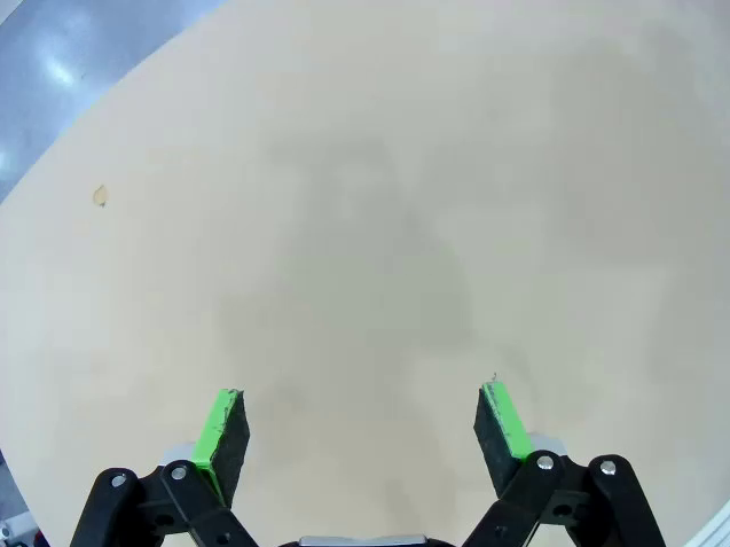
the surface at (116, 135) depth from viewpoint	0.30 metres
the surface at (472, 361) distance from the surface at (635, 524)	0.18 metres
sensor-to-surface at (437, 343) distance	0.25 metres
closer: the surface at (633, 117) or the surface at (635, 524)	The surface at (635, 524)
